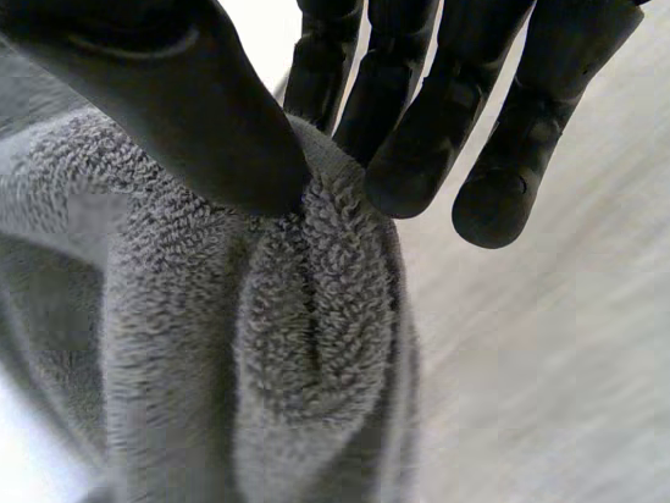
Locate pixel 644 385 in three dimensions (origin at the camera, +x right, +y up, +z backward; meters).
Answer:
(0.319, -0.138, -0.490)

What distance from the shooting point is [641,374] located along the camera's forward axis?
1.619 feet

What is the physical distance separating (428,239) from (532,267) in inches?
5.76

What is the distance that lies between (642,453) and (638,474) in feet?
0.068

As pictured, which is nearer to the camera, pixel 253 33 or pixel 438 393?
pixel 438 393

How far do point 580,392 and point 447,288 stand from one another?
19.8cm

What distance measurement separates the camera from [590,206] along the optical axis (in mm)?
551

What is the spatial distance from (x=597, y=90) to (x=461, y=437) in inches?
17.78

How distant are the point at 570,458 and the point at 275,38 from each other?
0.831 m

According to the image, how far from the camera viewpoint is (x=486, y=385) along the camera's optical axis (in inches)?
23.17

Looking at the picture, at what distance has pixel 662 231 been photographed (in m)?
0.504

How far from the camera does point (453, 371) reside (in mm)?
617

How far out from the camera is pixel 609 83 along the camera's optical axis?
0.560 m

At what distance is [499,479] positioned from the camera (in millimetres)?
559

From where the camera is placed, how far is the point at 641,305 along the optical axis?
1.653 feet

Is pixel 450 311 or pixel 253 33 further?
pixel 253 33

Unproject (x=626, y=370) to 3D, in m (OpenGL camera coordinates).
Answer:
(0.307, -0.125, -0.501)

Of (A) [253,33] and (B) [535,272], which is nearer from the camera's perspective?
(B) [535,272]

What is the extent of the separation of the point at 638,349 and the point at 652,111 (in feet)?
0.863

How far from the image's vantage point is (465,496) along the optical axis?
579 millimetres

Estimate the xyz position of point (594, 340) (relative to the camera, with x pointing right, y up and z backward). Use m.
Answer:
(0.286, -0.097, -0.525)
